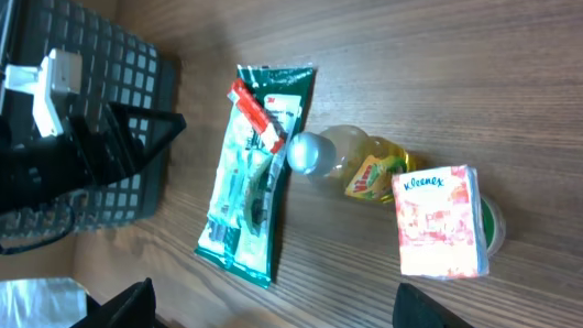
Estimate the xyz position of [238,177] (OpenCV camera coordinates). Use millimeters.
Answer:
(-72, 19, 475)

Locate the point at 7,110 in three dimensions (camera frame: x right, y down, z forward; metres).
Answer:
(-0.378, -0.071, 0.452)

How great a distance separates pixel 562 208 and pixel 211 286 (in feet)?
1.477

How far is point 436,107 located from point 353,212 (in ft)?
0.469

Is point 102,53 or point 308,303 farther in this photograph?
point 102,53

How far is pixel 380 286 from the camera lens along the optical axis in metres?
0.381

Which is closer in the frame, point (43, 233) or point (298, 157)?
point (298, 157)

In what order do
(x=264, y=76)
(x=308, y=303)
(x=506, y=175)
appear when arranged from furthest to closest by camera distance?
(x=264, y=76)
(x=308, y=303)
(x=506, y=175)

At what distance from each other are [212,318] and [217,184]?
0.674ft

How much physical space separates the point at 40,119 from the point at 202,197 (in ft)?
0.984

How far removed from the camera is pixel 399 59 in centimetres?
40.2

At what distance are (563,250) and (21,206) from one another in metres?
0.445

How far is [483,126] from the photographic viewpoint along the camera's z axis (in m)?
0.341

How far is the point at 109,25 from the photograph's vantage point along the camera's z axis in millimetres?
572

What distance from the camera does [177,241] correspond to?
24.16 inches

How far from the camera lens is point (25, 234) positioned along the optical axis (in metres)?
0.486

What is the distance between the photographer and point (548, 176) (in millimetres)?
305

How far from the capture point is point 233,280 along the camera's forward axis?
20.35 inches

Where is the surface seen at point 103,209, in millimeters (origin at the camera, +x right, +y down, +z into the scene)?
(-315, 77, 581)

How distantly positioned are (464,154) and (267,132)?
0.233 metres

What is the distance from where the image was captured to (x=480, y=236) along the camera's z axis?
23.9 cm

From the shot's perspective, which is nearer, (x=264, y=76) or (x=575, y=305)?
(x=575, y=305)

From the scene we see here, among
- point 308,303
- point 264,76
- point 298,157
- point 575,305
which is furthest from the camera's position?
point 264,76
